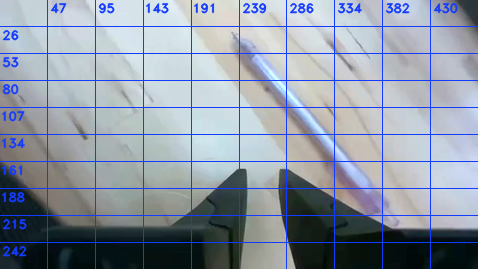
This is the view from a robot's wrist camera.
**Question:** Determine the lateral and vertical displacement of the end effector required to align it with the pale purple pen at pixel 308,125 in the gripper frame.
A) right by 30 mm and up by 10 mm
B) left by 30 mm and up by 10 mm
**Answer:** A

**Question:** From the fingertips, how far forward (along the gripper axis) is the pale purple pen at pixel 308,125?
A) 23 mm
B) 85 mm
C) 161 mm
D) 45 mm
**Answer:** D

